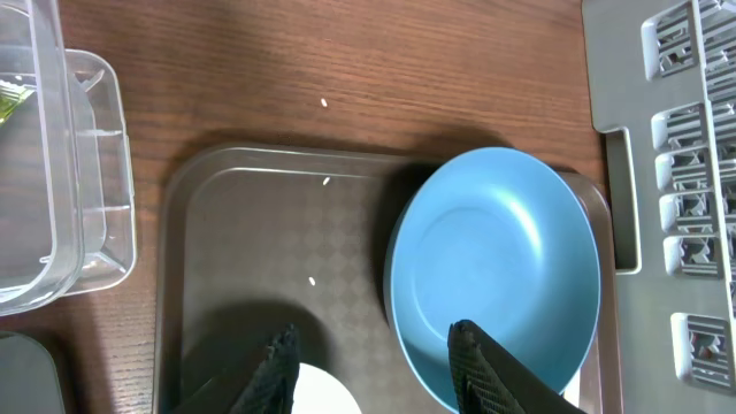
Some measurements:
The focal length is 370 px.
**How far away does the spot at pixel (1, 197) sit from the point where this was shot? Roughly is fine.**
20 cm

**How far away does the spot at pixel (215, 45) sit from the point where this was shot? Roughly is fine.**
26 cm

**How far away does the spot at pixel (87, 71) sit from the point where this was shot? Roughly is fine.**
22 cm

